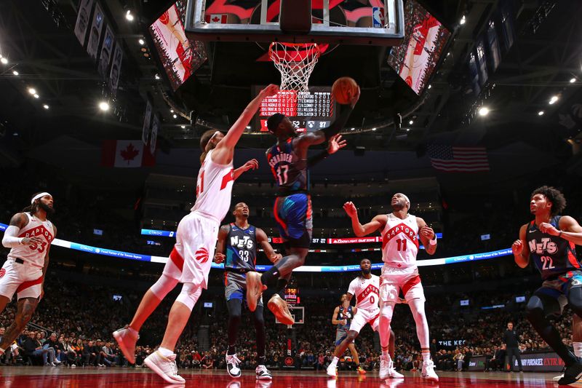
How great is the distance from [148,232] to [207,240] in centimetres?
3133

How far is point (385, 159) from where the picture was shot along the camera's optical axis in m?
36.2

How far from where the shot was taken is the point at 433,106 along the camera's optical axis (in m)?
21.2

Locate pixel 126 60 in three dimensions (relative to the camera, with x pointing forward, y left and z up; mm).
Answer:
(18219, 6528, 5303)

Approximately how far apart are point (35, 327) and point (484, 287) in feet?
96.0

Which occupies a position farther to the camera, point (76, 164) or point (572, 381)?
point (76, 164)

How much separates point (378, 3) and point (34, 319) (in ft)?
76.9

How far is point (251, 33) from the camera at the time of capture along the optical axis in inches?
260

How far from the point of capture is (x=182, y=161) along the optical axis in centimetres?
3653

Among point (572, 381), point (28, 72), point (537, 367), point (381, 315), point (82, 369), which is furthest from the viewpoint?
point (28, 72)

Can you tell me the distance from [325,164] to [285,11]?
31.1 m

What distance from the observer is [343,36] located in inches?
263

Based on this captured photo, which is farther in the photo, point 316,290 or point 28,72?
point 316,290

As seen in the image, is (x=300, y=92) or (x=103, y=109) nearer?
(x=300, y=92)

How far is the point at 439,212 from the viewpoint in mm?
36375

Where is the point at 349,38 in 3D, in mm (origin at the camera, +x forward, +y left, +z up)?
(6703, -854, 2269)

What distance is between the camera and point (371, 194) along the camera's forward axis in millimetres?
37938

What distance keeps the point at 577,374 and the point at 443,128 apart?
65.1ft

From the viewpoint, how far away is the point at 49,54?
19.7m

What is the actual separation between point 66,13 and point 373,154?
82.0ft

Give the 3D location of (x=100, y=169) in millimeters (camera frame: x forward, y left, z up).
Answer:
(34375, 14275, 1849)

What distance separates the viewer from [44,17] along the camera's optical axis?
17.2m

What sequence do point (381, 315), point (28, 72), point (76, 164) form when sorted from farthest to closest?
point (76, 164) → point (28, 72) → point (381, 315)
